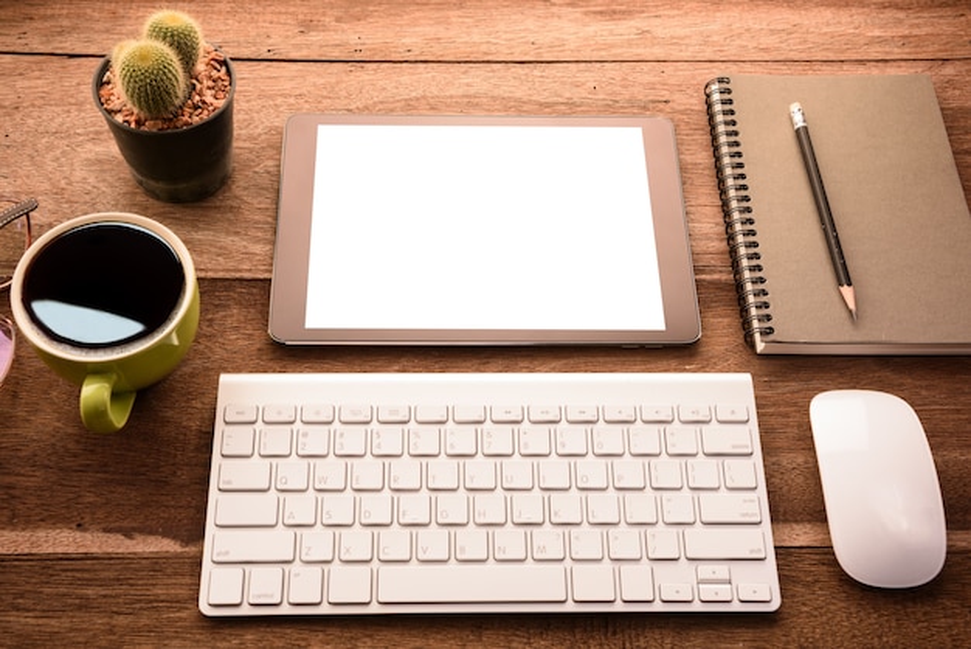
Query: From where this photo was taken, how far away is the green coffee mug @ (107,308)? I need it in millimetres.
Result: That's 645 millimetres.
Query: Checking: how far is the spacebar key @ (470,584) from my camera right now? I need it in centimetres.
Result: That's 65.1 centimetres.
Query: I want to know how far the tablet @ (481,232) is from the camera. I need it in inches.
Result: Its depth is about 29.0 inches.
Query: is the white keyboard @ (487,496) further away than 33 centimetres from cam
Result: yes
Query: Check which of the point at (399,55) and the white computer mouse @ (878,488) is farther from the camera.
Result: The point at (399,55) is the more distant one.
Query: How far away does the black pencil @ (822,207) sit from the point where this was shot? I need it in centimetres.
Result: Somewhere near 74.0 centimetres.
